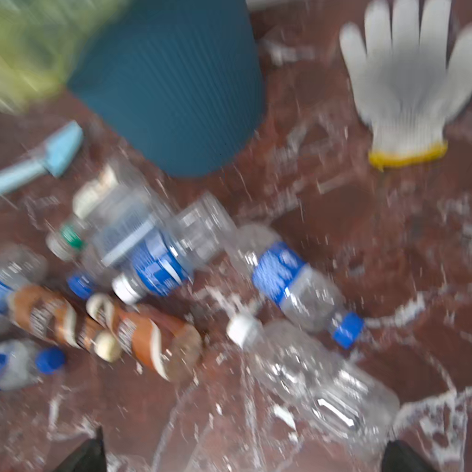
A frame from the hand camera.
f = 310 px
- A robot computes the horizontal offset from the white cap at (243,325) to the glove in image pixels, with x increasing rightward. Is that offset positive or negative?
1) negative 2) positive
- 2)
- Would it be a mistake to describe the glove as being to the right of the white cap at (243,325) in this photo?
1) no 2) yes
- 1)
